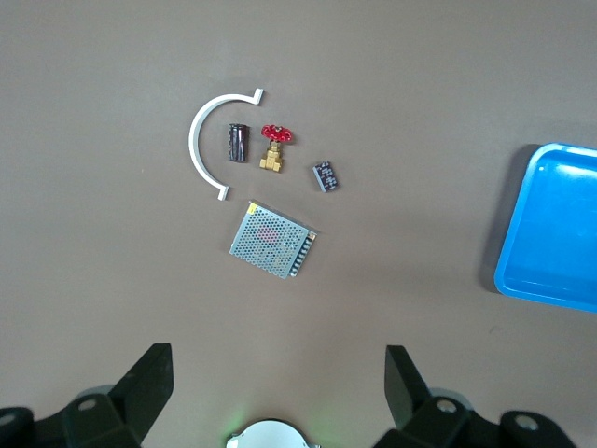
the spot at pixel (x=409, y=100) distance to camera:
60.0 centimeters
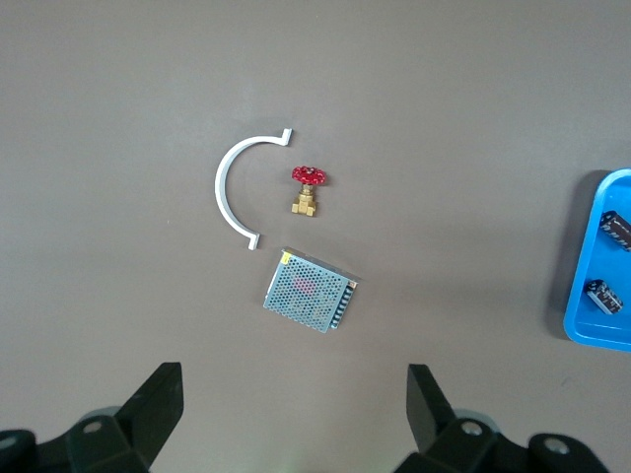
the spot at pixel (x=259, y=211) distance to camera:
62.8 centimeters
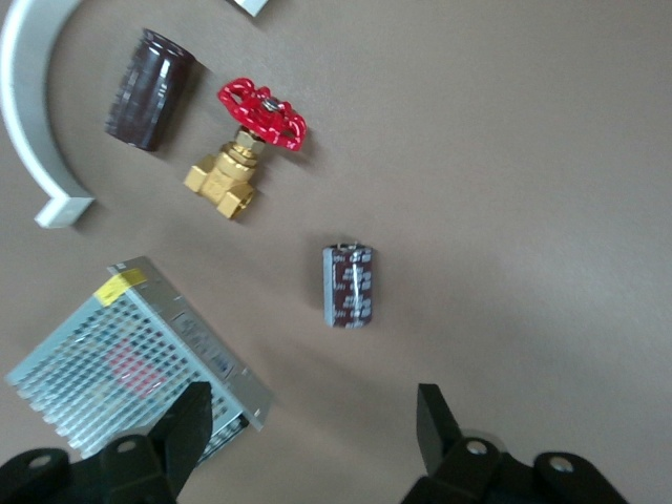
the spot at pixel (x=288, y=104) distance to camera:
23.1 centimeters
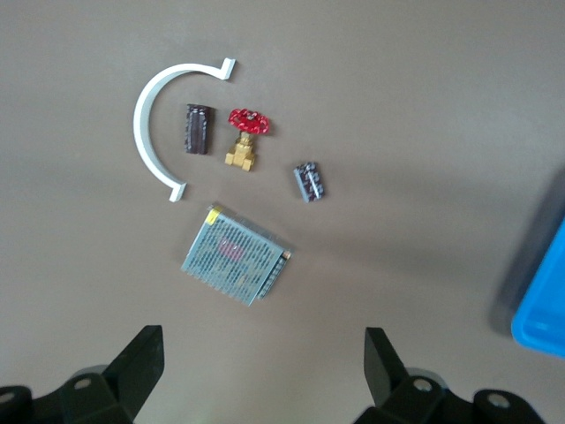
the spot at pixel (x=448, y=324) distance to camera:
50.4 centimeters
